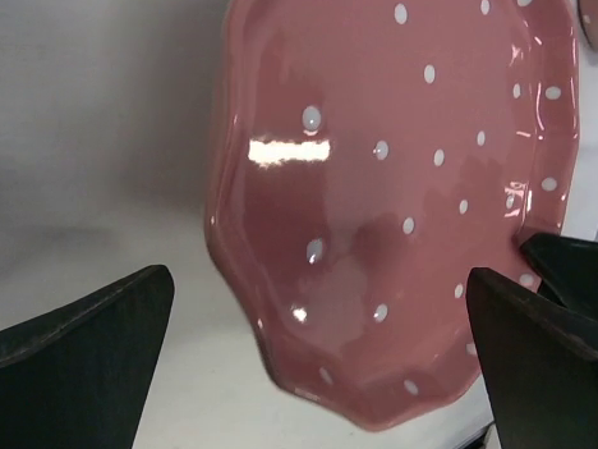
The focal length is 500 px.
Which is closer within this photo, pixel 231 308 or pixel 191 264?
pixel 191 264

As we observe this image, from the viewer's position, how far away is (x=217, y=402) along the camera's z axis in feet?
0.786

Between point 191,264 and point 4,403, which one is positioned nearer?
point 4,403

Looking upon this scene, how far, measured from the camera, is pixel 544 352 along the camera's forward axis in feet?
0.301

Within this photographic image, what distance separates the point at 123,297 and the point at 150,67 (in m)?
0.081

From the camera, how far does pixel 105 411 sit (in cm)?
11.3

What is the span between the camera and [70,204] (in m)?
0.165

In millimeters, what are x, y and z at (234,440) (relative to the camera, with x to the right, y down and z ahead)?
(-32, 110, 257)

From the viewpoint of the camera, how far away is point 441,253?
0.724 ft

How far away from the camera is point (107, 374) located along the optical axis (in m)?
0.114

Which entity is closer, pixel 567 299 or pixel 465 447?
pixel 567 299

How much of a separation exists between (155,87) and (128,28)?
0.020 m

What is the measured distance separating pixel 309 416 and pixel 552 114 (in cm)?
21.1

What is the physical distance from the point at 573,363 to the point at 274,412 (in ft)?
0.700

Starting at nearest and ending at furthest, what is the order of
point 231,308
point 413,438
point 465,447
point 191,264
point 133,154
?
1. point 133,154
2. point 191,264
3. point 231,308
4. point 413,438
5. point 465,447

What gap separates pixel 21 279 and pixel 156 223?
0.046m

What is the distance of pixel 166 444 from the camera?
0.748 feet

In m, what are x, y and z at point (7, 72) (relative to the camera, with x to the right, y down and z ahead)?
(-0.080, -0.042, 0.141)

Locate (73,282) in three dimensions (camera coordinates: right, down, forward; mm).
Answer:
(-76, 19, 175)

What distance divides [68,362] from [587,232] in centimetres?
53.9

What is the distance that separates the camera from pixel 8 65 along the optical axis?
0.141 metres

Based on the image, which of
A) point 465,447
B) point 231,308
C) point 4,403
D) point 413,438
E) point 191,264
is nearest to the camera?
point 4,403

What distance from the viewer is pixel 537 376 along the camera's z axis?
0.313 feet
